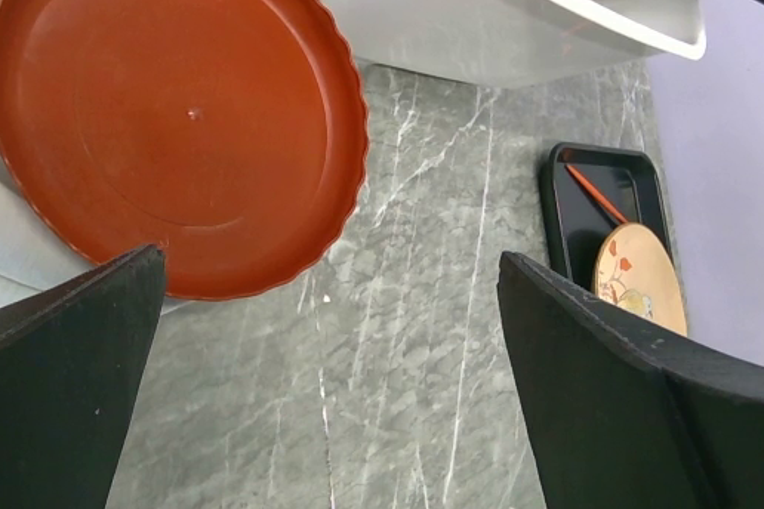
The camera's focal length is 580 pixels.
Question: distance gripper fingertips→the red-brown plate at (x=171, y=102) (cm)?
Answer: 14.8 centimetres

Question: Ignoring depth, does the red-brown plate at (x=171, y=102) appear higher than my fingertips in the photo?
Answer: yes

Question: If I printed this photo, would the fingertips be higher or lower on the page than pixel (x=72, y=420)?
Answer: higher

